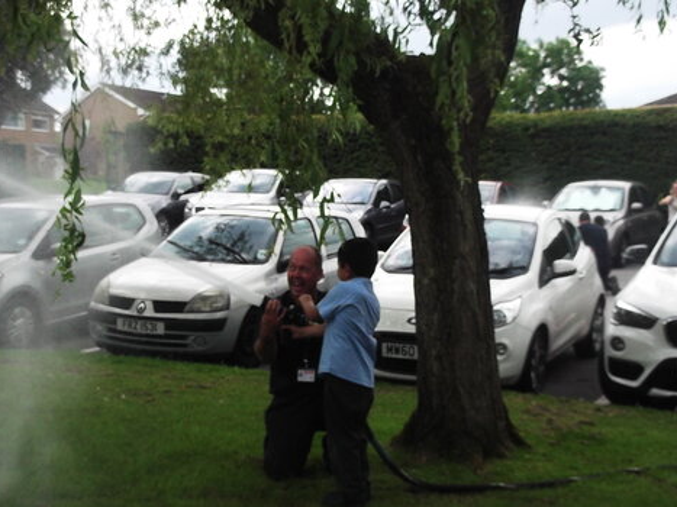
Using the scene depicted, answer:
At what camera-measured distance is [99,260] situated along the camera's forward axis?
1182 centimetres

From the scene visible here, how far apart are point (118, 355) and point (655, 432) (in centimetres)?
532

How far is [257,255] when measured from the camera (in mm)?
10990

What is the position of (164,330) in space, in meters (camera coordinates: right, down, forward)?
(-1.71, 0.76, 10.04)

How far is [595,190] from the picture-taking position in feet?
76.6

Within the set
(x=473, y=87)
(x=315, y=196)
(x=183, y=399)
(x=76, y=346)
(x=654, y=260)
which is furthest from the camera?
(x=76, y=346)

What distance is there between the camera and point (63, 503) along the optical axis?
17.6ft

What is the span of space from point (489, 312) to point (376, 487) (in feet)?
4.23

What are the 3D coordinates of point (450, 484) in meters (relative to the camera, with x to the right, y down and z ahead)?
(0.63, 1.31, 5.91)

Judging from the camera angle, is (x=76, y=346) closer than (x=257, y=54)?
No

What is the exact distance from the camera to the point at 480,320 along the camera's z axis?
6.26m

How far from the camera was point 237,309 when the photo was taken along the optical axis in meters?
10.1

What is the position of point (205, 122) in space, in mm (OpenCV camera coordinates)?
(-899, -886, 6903)

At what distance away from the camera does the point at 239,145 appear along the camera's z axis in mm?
6682

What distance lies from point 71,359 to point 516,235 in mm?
4682

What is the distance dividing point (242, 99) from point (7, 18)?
235 cm

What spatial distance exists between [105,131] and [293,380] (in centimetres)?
210

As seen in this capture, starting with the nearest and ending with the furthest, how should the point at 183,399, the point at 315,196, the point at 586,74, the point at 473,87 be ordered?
the point at 315,196
the point at 473,87
the point at 183,399
the point at 586,74

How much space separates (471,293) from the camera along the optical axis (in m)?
6.22

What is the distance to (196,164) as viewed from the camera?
32018 mm

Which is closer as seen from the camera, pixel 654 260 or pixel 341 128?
pixel 341 128

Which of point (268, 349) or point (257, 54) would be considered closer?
point (268, 349)

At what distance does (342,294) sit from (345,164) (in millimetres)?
27409
